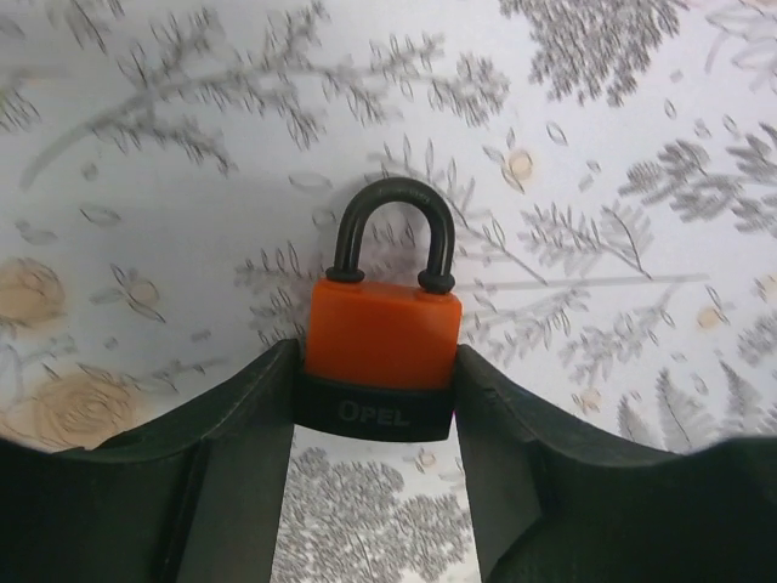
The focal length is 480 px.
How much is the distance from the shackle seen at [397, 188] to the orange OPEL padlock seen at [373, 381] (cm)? 5.4 centimetres
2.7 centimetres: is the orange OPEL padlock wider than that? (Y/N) Y
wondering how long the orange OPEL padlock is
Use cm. 7.3 centimetres
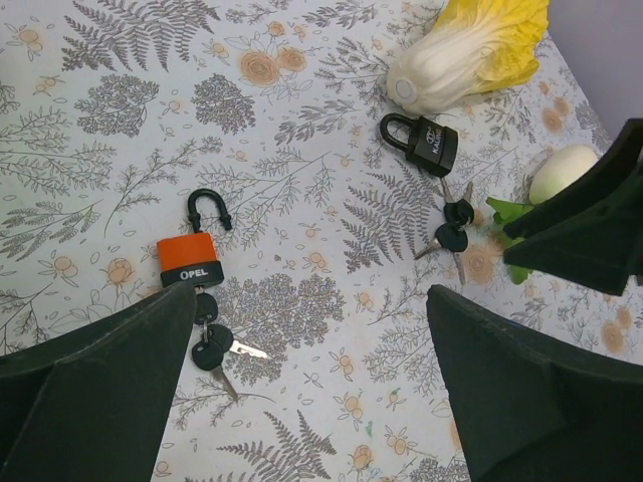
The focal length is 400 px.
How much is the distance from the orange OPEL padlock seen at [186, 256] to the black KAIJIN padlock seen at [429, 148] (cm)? 27.6 centimetres
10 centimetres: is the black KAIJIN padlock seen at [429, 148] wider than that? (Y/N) N
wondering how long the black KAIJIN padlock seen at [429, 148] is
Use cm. 8.9 centimetres
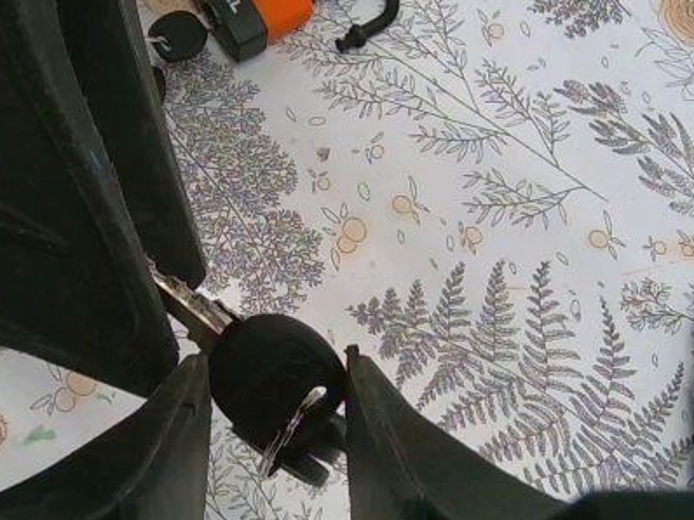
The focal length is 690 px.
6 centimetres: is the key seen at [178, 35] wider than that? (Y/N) N
